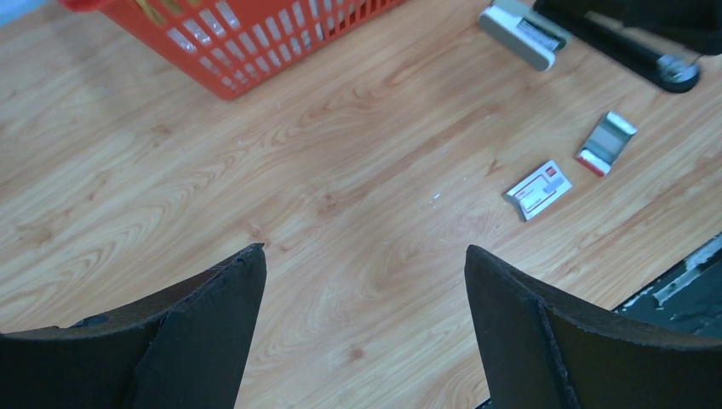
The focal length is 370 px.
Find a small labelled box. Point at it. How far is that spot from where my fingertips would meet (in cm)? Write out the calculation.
Where the fingertips would meet: pixel (364, 251), depth ≈ 14.9 cm
Small labelled box: pixel (542, 187), depth ≈ 41.5 cm
Ahead = object depth − fingertip depth = 41.5 − 14.9 = 26.6 cm
Right of the fingertips ≈ 19.9 cm
Down from the fingertips ≈ -4.0 cm
Total distance = √(ahead² + right² + down²) = √(26.6² + 19.9² + (-4.0)²) = 33.5 cm
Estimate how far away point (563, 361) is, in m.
0.076
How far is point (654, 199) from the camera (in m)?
0.422
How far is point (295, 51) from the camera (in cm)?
42.6
